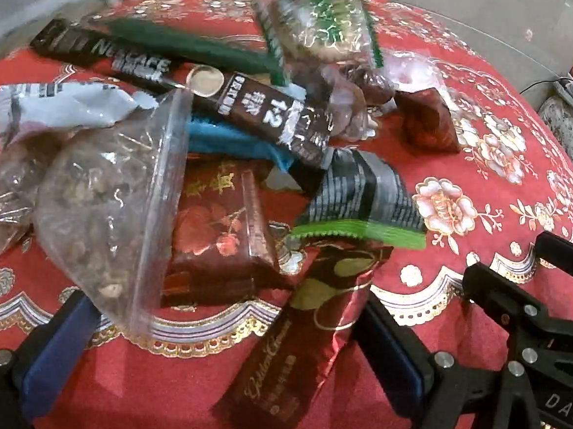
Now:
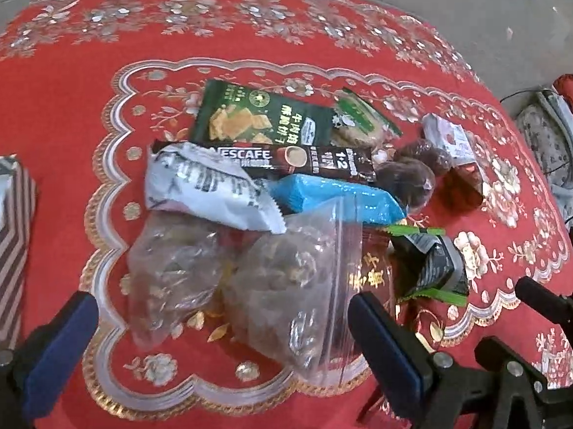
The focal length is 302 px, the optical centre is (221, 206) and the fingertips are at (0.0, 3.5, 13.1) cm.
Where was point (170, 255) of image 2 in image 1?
[1, 171]
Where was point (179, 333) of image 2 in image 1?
[25, 251]
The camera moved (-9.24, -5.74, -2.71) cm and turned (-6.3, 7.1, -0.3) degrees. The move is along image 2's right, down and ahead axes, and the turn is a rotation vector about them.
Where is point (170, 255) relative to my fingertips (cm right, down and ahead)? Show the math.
Match in image 1: (1, 171)
Lens distortion: too large to triangulate
Estimated depth: about 13.6 cm
Right of the camera = (x - centre x) * depth / focal length = (170 - 221) * 13.6 / 302 = -2.3 cm
Down from the camera = (y - centre y) * depth / focal length = (255 - 206) * 13.6 / 302 = 2.2 cm
From the fingertips = (right, down, depth) - fingertips = (-2.3, 2.2, 13.6) - (0.0, 3.5, 13.1) = (-2.3, -1.3, 0.5) cm
Between the fingers? maybe
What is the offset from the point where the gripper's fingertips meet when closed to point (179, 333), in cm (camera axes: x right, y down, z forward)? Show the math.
Match in image 1: (25, 251)
Lens distortion: too large to triangulate
Estimated depth: about 14.4 cm
Right of the camera: about -2.1 cm
Down from the camera: about 6.5 cm
From the fingertips = (right, down, depth) - fingertips = (-2.1, 6.5, 14.4) - (0.0, 3.5, 13.1) = (-2.1, 3.0, 1.3) cm
Between the fingers? no
